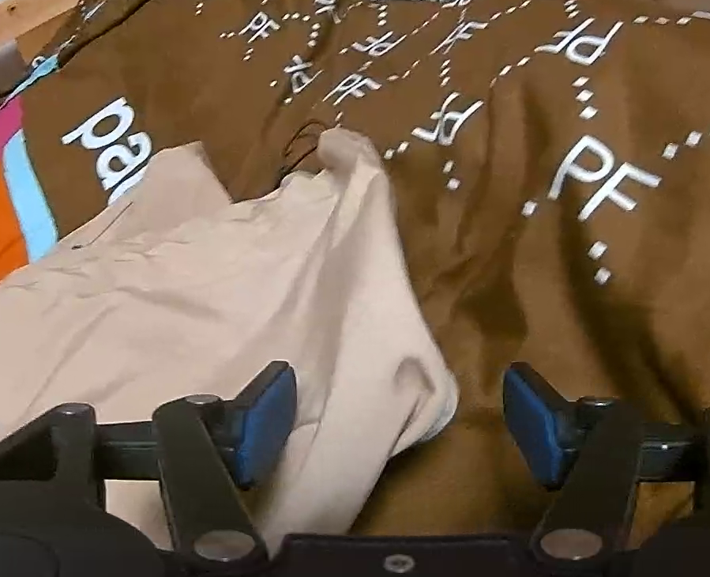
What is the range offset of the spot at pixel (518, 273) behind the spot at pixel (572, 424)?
10.3 cm

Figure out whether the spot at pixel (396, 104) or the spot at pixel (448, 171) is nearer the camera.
The spot at pixel (448, 171)

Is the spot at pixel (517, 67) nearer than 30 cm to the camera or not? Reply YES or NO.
YES

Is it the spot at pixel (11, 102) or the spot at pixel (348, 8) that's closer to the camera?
The spot at pixel (348, 8)

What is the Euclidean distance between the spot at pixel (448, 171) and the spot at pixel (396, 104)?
6.9 cm

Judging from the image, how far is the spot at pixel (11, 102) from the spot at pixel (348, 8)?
44.3 cm

